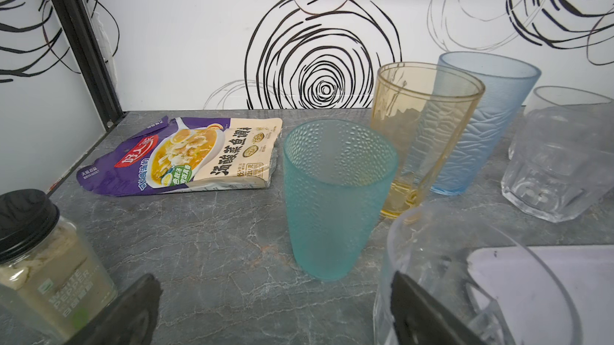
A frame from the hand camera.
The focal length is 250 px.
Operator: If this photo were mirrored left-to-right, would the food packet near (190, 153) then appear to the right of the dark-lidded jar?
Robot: no
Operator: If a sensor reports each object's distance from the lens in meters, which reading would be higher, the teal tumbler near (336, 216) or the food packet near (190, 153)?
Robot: the food packet
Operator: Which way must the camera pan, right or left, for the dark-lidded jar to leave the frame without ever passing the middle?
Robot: right
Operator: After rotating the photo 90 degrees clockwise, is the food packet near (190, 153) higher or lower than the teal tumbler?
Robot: higher
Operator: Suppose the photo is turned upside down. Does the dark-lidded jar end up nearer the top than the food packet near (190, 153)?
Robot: yes
